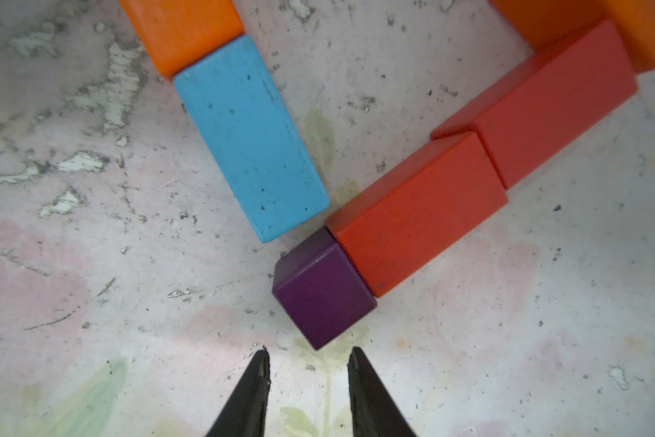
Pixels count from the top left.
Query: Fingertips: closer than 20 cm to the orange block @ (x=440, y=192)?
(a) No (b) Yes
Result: (b) Yes
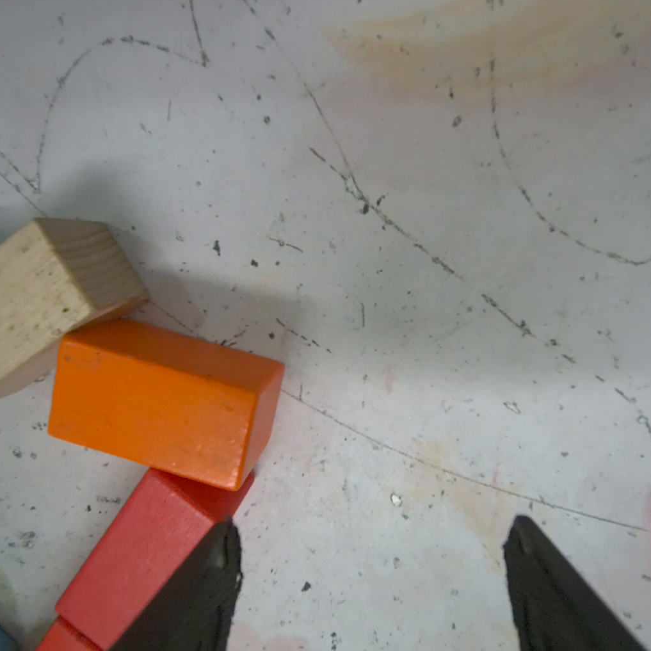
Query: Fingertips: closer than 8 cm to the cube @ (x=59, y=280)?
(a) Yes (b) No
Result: (b) No
